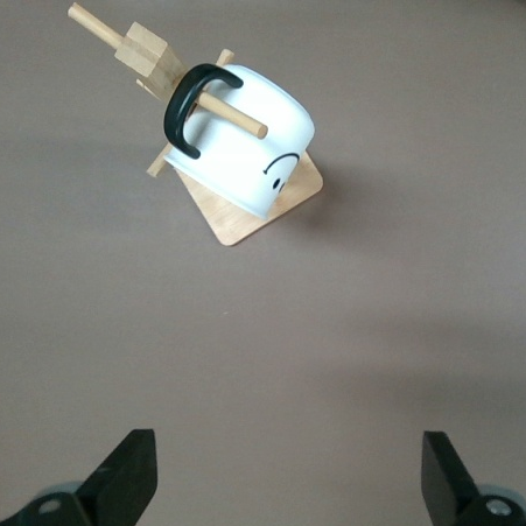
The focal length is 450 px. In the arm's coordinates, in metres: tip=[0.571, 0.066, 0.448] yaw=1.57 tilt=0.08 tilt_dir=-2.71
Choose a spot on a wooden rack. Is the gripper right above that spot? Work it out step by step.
Wooden rack: pixel (142, 56)
Where the gripper would land: (322, 326)
Error right in the image: about -0.096 m
Error up in the image: about 0.200 m
Image right, in the arm's axes = (cos(yaw), sin(yaw)) = (cos(1.57), sin(1.57)) = (0.001, 1.000)
Image up, in the arm's axes = (-sin(yaw), cos(yaw)) = (-1.000, 0.001)
Move = error right * image right + error up * image up = -0.096 * (0.001, 1.000) + 0.200 * (-1.000, 0.001) = (-0.200, -0.096) m
Target = tip + move = (0.571, 0.066) + (-0.200, -0.096) = (0.371, -0.030) m
Distance to move = sqrt((-0.200)^2 + (-0.096)^2) = 0.222 m
Lined up (within 0.02 m)? 0.222 >= 0.02, so no
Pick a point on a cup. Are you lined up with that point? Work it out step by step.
Cup: pixel (247, 154)
Where the gripper would land: (322, 326)
Error right in the image: about -0.043 m
Error up in the image: about 0.154 m
Image right, in the arm's axes = (cos(yaw), sin(yaw)) = (cos(1.57), sin(1.57)) = (0.001, 1.000)
Image up, in the arm's axes = (-sin(yaw), cos(yaw)) = (-1.000, 0.001)
Move = error right * image right + error up * image up = -0.043 * (0.001, 1.000) + 0.154 * (-1.000, 0.001) = (-0.154, -0.043) m
Target = tip + move = (0.571, 0.066) + (-0.154, -0.043) = (0.417, 0.023) m
Distance to move = sqrt((-0.154)^2 + (-0.043)^2) = 0.160 m
Lined up (within 0.02 m)? 0.160 >= 0.02, so no
